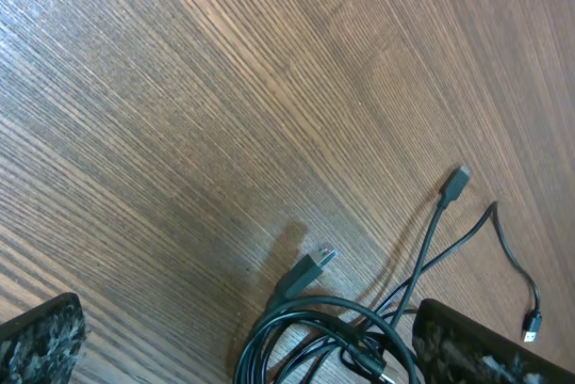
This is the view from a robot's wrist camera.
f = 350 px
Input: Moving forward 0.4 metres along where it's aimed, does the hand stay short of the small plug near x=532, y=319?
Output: no
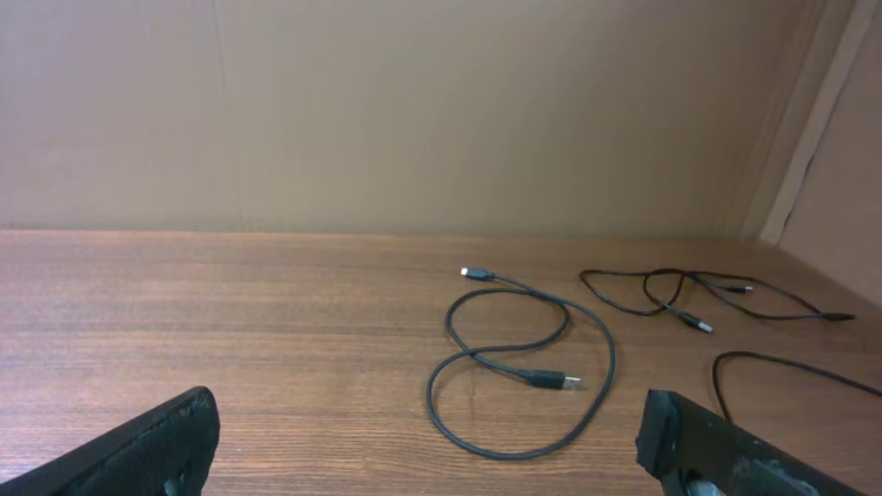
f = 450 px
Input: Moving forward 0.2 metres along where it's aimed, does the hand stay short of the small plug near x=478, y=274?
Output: yes
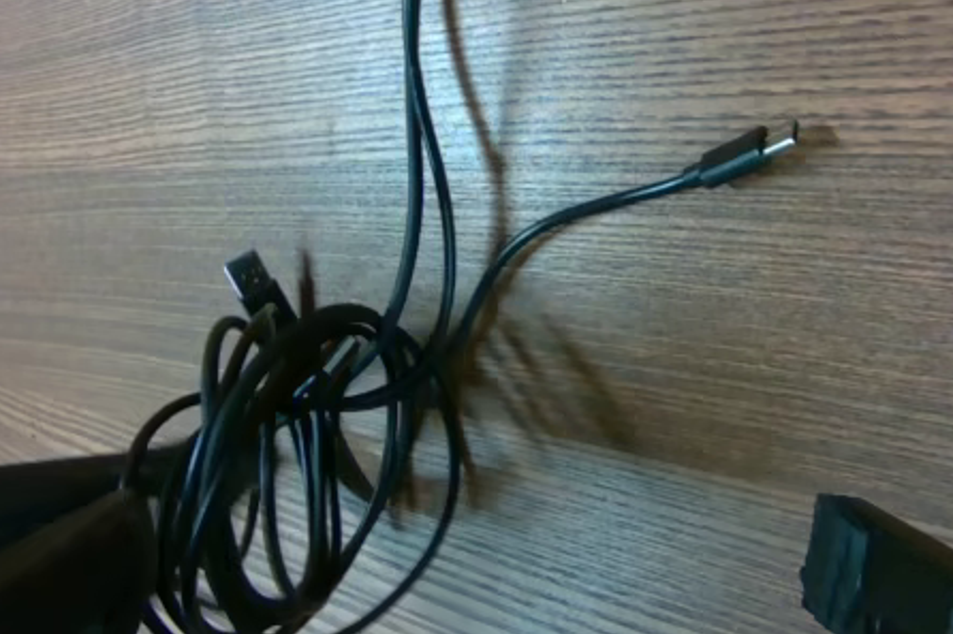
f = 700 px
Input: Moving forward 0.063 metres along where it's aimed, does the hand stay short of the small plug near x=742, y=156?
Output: yes
